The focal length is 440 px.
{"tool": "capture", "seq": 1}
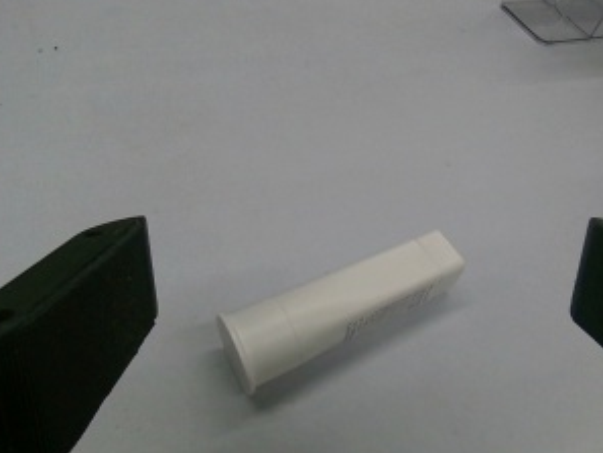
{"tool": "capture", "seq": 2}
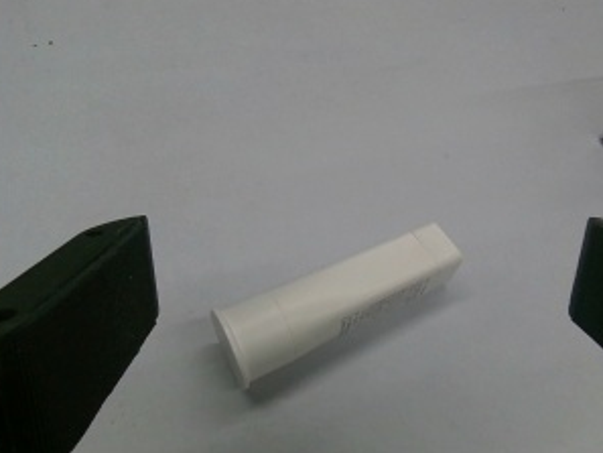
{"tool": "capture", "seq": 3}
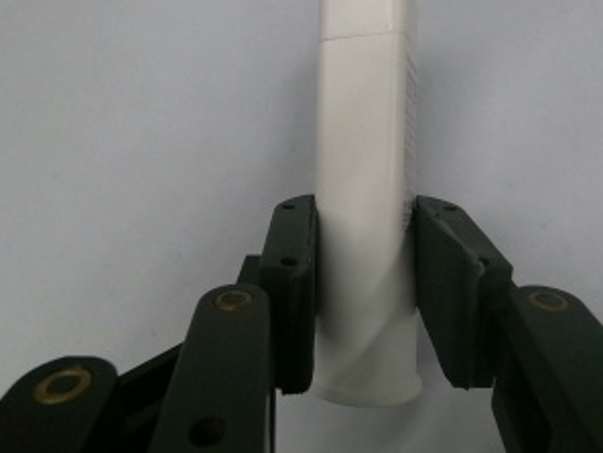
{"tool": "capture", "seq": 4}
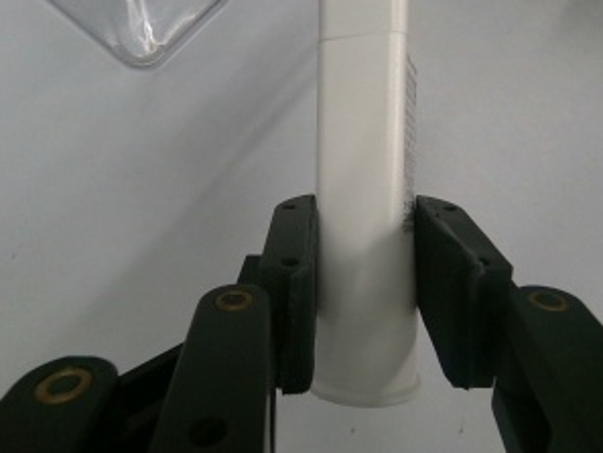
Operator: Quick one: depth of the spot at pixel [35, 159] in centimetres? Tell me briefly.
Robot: 14.5 cm from the camera.
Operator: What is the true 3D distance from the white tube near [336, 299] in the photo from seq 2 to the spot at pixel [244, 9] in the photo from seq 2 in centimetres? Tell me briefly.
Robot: Looks like 22.4 cm.
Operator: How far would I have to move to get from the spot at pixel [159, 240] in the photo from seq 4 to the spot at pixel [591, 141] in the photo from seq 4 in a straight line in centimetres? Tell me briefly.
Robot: Straight line: 19.4 cm.
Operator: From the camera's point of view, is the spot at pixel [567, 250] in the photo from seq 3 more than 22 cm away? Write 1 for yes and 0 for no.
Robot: 0
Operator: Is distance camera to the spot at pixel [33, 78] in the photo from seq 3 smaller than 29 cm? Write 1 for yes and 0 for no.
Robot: 1
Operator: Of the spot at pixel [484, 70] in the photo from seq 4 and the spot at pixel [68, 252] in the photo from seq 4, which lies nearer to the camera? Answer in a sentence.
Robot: Pretty sure it's the spot at pixel [68, 252] in the photo from seq 4.
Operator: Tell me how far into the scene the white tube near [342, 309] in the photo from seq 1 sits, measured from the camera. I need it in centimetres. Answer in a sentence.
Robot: The camera is 14.6 cm from the white tube near [342, 309] in the photo from seq 1.
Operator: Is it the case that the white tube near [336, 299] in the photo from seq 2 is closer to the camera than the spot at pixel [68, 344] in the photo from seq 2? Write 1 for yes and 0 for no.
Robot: 0
